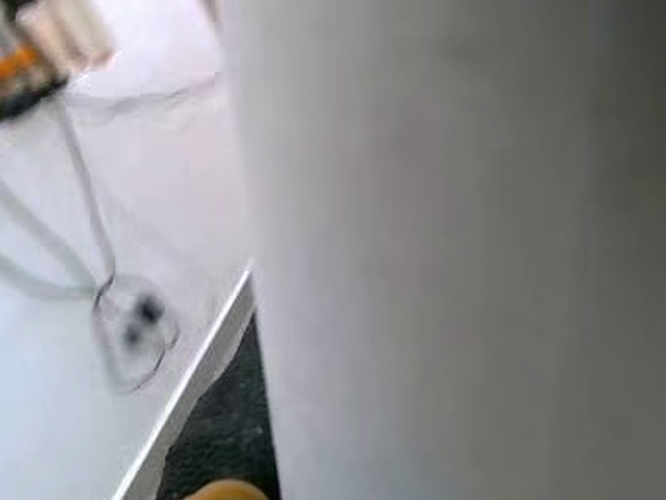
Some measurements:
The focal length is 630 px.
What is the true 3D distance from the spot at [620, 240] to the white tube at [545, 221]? 6 millimeters.
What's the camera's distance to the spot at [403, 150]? 46 millimeters.
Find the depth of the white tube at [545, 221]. 45 millimeters.
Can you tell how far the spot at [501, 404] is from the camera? 52 millimeters.
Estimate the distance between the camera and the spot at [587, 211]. 44 millimeters.
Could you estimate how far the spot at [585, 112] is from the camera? 42 millimeters.
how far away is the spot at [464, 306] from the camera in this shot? 49 millimeters.
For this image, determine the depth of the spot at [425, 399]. 54 millimeters.
